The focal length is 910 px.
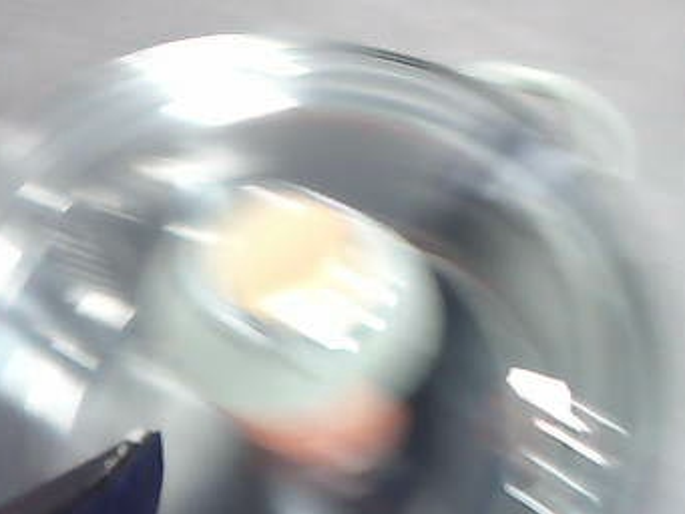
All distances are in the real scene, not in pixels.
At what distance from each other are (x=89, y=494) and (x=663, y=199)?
43.1cm

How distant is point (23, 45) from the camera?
50.7cm

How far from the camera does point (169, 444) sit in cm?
33.8

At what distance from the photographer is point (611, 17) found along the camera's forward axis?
0.533 m

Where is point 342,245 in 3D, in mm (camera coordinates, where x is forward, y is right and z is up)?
(245, 0, 3)

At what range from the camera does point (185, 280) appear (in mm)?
258

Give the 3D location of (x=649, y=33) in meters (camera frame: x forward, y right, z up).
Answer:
(0.529, 0.183, 0.135)

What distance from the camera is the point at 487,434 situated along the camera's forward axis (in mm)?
378

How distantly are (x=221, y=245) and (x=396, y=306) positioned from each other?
5.1 centimetres

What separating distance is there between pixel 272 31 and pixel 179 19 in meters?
0.049

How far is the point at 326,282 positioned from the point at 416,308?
0.125ft

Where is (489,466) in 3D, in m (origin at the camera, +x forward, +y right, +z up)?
(0.375, 0.061, -0.088)

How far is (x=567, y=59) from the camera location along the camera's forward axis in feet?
1.700

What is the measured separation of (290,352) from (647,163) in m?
0.313

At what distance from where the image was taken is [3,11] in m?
0.518

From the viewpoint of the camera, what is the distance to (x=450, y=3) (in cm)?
53.4

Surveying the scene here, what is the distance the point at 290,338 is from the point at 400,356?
3.9 centimetres

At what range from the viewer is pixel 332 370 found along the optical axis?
250 mm
